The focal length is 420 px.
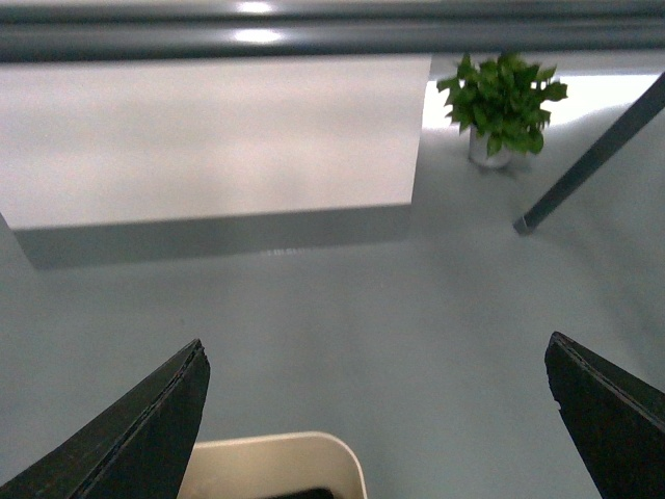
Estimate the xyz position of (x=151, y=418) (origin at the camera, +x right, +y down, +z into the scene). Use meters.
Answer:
(-0.032, 0.029, 0.073)

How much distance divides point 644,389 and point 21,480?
10.5 cm

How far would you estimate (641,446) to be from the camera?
2.84 inches

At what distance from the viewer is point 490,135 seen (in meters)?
1.217

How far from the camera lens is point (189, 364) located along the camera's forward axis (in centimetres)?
8.8

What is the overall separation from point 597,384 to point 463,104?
1.300 meters

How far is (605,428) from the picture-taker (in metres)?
0.080

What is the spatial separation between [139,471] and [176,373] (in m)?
0.018

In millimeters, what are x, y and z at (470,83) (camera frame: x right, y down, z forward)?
(411, -512, 1233)

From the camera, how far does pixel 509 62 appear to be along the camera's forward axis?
3.911 feet

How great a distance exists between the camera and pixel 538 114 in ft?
3.965

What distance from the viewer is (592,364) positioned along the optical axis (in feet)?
0.276

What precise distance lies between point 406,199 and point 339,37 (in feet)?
2.225

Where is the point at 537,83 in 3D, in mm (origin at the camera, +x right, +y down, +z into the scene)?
(603, -503, 1208)

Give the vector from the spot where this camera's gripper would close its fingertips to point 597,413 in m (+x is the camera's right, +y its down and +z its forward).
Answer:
(0.045, 0.009, -0.019)

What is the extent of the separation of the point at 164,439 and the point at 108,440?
1.2 centimetres

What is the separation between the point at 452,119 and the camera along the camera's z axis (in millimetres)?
1275

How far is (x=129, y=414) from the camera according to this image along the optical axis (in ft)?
0.236

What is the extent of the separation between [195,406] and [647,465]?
0.301 feet
